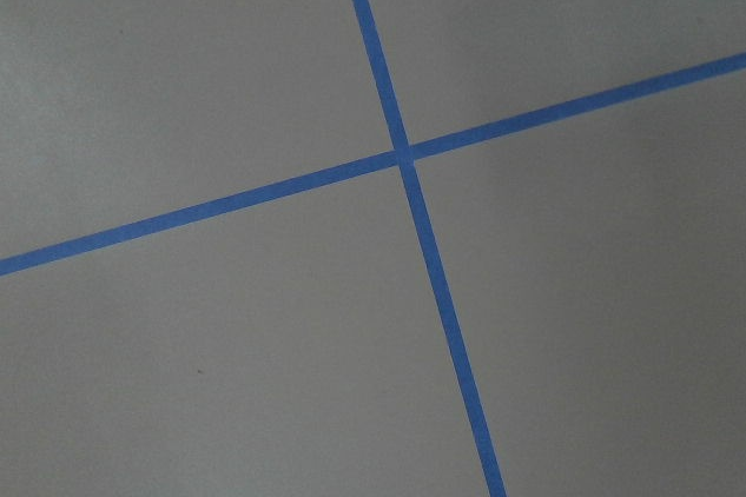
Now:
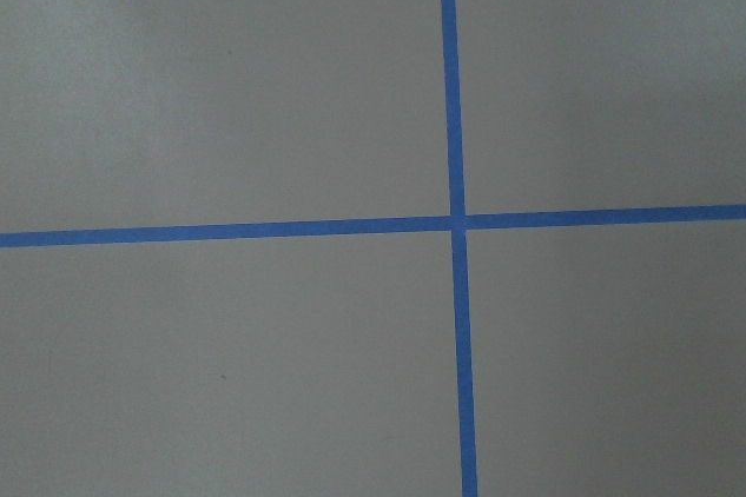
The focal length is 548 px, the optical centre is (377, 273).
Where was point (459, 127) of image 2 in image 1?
[381, 56]
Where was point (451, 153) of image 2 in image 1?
[380, 85]
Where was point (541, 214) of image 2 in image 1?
[486, 127]
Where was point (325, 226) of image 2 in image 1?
[267, 191]
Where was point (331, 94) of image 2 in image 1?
[240, 52]
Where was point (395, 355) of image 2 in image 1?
[371, 306]
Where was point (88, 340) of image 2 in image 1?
[50, 369]
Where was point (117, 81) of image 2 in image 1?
[10, 91]
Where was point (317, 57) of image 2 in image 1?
[216, 15]
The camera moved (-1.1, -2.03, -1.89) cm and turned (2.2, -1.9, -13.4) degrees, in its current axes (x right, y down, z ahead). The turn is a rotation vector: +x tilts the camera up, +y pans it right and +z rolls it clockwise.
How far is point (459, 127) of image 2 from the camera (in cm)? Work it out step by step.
In image 1: (381, 56)
Lens distortion: small
With the camera's turn undone = (381, 56) rotated by (-2.2, 1.9, 13.4) degrees = (446, 88)
Disparity in y = 88 − 127 = -39 px
Pixels from centre = 88 − 273 = -185 px
Depth = (focal length × move down − pixels from centre × move ahead) ÷ disparity = (548 × (-2.03) − (-185) × (-1.89)) ÷ (-39) = (-1112.44 − 349.65) ÷ (-39) = -1462.09 ÷ (-39) = 37.5 cm
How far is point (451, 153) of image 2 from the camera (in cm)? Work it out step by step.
In image 1: (380, 85)
Lens distortion: small
With the camera's turn undone = (380, 85) rotated by (-2.2, 1.9, 13.4) degrees = (439, 116)
Disparity in y = 116 − 153 = -37 px
Pixels from centre = 116 − 273 = -157 px
Depth = (focal length × move down − pixels from centre × move ahead) ÷ disparity = (548 × (-2.03) − (-157) × (-1.89)) ÷ (-37) = (-1112.44 − 296.73) ÷ (-37) = -1409.17 ÷ (-37) = 38.1 cm
